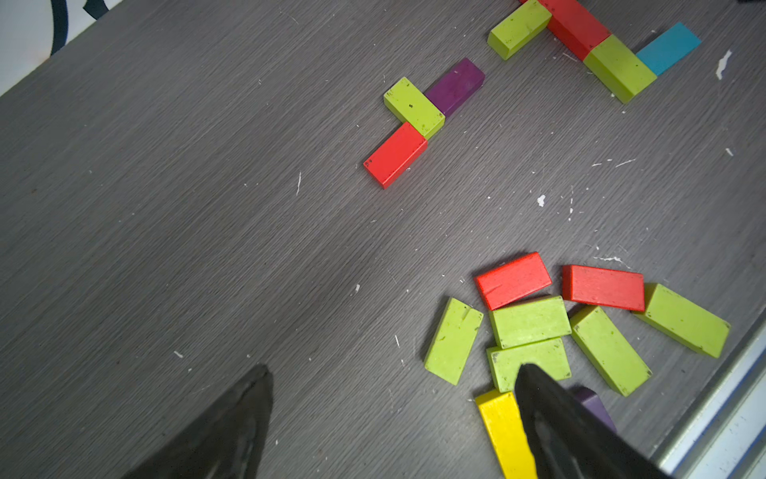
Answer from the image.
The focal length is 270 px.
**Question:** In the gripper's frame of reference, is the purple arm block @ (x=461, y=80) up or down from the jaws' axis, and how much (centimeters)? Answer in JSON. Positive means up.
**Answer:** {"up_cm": 9.2}

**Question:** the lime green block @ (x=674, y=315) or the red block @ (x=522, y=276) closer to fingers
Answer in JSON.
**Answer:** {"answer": "red block"}

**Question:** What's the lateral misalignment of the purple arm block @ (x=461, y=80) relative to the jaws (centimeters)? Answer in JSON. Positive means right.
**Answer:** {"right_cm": 7.1}

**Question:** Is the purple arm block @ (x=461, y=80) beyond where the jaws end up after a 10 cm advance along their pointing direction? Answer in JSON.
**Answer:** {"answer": true}

